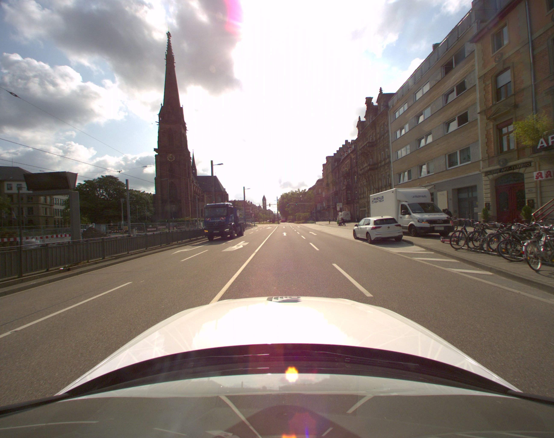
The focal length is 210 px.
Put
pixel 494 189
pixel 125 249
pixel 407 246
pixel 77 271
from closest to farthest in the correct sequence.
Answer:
pixel 77 271 < pixel 407 246 < pixel 125 249 < pixel 494 189

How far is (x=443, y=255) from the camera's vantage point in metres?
7.21

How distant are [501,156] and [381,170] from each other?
751 inches

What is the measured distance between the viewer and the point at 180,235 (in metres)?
16.0

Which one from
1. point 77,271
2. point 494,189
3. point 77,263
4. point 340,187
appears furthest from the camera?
point 340,187

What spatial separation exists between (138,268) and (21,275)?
296 cm

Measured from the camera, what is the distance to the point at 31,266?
6.55 m

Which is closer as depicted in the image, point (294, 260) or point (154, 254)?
point (294, 260)

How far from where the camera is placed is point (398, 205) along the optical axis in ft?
46.4

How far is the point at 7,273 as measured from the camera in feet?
19.7

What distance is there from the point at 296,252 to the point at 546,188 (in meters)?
16.5

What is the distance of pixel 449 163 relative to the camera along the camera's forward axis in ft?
68.8

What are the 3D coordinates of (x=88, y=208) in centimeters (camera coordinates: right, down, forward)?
(-5941, -278, 6392)

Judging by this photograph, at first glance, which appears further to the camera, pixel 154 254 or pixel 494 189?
pixel 494 189

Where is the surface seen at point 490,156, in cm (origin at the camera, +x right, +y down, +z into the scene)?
(1636, -472, 1615)

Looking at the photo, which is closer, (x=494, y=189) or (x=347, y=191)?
(x=494, y=189)

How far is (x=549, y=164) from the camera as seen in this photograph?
41.2 feet

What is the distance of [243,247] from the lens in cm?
1181

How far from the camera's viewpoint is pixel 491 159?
1593 cm

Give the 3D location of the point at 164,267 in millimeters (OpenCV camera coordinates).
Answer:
(-4384, 1826, 7789)

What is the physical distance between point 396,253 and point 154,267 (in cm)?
958

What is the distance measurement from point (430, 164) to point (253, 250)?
2269 cm

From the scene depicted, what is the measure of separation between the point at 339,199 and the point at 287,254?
5261cm
